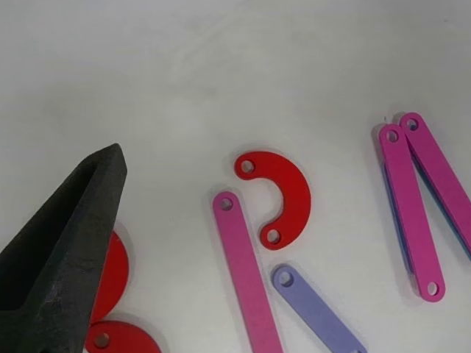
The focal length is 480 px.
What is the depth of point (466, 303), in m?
0.349
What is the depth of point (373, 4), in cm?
37.6
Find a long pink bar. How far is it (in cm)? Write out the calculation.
Pixel: (396, 154)
Opposite edges: (387, 125), (433, 302)
Apparent size = sqrt((433 - 387)^2 + (302 - 125)^2) = 183 px
Real size ≈ 13.0 cm
Distance = focal length * real size / apparent size = 480 * 13.0 / 183 = 34.1 cm
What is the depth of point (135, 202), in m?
0.308
